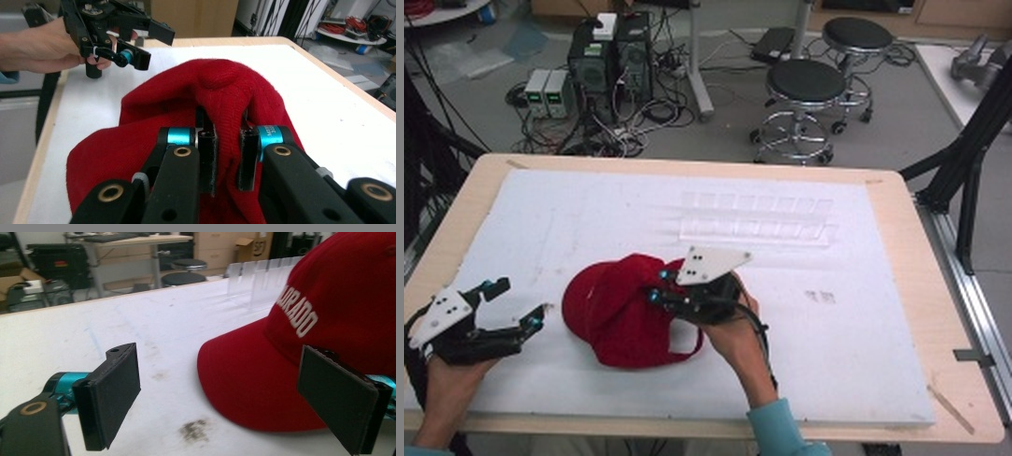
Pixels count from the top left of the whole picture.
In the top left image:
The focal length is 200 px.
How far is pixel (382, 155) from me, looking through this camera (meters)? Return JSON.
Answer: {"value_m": 0.274}
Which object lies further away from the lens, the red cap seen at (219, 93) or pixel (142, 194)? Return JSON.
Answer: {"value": "red cap seen at (219, 93)"}
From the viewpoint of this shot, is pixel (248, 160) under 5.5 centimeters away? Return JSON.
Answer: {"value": false}
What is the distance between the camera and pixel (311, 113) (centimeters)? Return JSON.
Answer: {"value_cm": 32.8}
